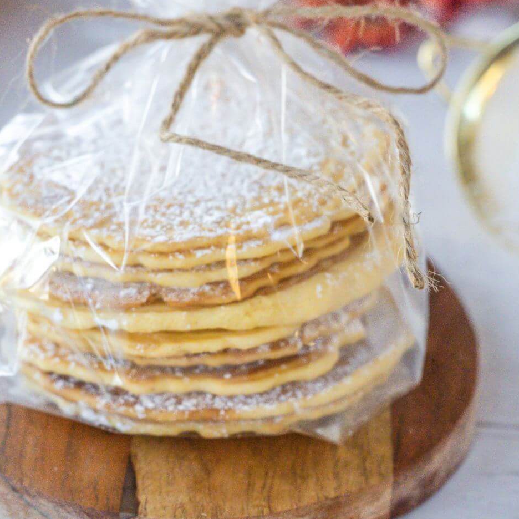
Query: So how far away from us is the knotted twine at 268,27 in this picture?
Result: Relative to the camera, the knotted twine at 268,27 sits at a depth of 39.1 cm.
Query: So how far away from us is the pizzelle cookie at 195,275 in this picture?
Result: Relative to the camera, the pizzelle cookie at 195,275 sits at a depth of 36.6 cm.
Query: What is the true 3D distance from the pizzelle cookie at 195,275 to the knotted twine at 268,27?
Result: In the real scene, the pizzelle cookie at 195,275 and the knotted twine at 268,27 are separated by 8.2 cm, point to point.
